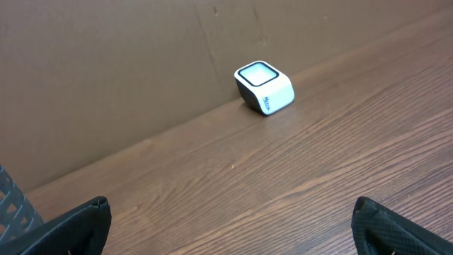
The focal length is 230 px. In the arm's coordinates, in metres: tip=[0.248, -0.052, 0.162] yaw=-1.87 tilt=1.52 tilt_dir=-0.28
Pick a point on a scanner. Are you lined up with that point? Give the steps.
Scanner: pixel (264, 88)
Going straight down, the gripper lands: below the image
Error right in the image ≈ 0.047 m
Error up in the image ≈ 0.406 m
Image right, in the arm's axes = (cos(yaw), sin(yaw)) = (cos(-1.87), sin(-1.87)) = (-0.295, -0.956)
Image up, in the arm's axes = (-sin(yaw), cos(yaw)) = (0.956, -0.295)
Move = error right × image right + error up × image up = 0.047 × (-0.295, -0.956) + 0.406 × (0.956, -0.295) = (0.374, -0.165) m
Target = tip + move = (0.248, -0.052) + (0.374, -0.165) = (0.622, -0.217) m
Length of the move = √(0.374² + (-0.165)²) = 0.409 m
Lined up (within 0.02 m)? 0.409 ≥ 0.02, so no
